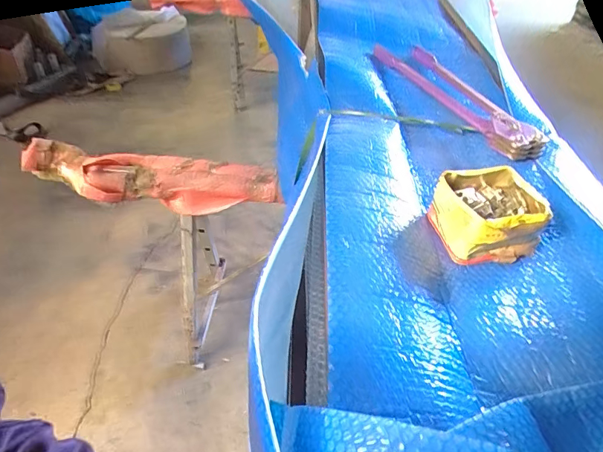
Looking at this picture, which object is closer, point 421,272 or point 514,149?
point 421,272

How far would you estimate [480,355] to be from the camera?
46.2 cm

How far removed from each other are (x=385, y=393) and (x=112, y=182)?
876 mm

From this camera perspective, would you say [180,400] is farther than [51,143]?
Yes

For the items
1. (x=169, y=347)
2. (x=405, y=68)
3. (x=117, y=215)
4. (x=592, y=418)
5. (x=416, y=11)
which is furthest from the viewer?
(x=117, y=215)

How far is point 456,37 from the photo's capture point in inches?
44.64

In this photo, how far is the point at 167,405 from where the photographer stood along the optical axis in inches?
49.46

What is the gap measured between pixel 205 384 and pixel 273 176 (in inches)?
27.21

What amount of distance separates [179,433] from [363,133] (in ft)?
3.319

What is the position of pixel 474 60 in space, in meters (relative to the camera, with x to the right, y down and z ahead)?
(0.446, -0.425, 1.080)

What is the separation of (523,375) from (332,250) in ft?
0.808

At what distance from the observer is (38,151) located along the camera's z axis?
1.087 m

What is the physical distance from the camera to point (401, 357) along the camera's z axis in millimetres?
417

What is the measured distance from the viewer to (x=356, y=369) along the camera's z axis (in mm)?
404

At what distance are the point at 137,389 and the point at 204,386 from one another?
0.197m

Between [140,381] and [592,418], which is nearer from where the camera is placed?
[592,418]

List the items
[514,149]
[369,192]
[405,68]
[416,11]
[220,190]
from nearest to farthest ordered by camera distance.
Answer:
[369,192], [514,149], [405,68], [220,190], [416,11]

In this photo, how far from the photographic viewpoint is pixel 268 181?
110.0cm

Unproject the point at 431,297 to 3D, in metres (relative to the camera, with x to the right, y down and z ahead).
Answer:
(0.152, 0.084, 0.491)

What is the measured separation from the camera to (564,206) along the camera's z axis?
0.645m

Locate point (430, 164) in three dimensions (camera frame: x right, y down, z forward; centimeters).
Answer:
(22.4, -10.7, 73.1)

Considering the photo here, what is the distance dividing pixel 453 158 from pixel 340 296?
432 millimetres

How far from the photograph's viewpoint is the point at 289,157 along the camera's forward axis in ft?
3.281
